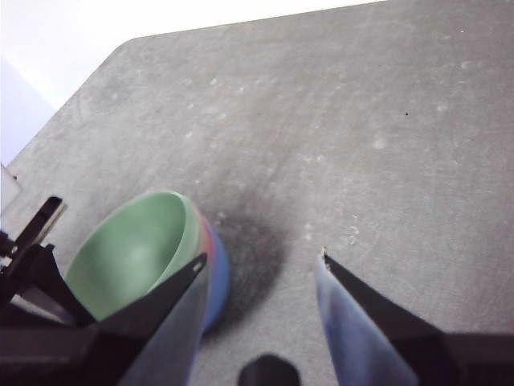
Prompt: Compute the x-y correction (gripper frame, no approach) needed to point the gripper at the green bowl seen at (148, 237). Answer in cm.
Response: 12.4 cm to the left / 11.8 cm down

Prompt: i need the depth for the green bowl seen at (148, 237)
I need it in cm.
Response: Approximately 39.7 cm

